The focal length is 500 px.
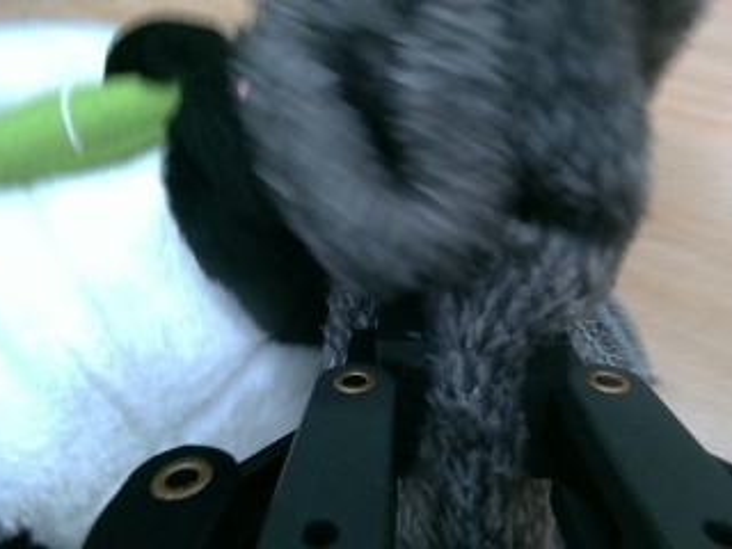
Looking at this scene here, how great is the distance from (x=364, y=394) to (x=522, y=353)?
2.4cm

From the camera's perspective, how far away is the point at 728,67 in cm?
20.4

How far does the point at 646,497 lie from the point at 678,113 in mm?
206

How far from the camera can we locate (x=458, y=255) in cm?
7.2

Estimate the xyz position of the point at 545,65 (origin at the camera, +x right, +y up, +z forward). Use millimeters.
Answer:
(25, 29, 66)

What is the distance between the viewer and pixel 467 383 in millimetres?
71

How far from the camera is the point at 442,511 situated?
0.070 metres

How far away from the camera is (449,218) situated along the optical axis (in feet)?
0.232

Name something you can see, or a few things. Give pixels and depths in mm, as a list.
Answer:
- grey plush toy (465, 147): 69 mm

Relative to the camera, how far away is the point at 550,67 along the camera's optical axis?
0.066 metres

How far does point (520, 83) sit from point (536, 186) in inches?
0.56

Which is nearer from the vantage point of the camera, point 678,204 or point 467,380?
point 467,380

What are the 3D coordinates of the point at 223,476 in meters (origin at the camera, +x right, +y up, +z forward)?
(-0.016, -0.022, 0.056)

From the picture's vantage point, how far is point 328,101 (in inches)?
2.91

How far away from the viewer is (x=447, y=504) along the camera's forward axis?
70mm

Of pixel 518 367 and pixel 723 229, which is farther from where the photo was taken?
pixel 723 229
